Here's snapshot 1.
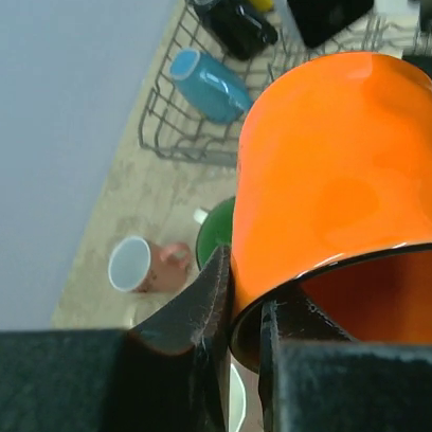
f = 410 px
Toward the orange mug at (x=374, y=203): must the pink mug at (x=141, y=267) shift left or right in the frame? Right.
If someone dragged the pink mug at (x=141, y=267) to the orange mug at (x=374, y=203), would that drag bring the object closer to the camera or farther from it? Closer.
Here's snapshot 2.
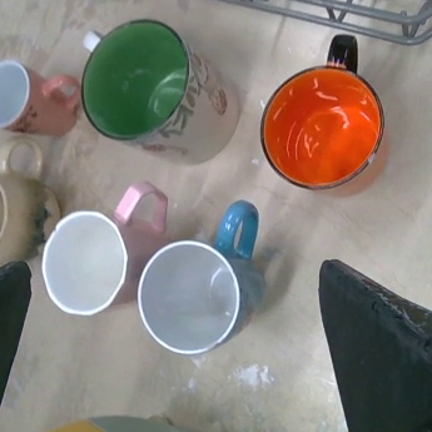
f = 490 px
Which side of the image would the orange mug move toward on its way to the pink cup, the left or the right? Left.
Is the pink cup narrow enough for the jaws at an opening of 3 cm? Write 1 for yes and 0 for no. 0
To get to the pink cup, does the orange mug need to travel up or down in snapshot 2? Down.
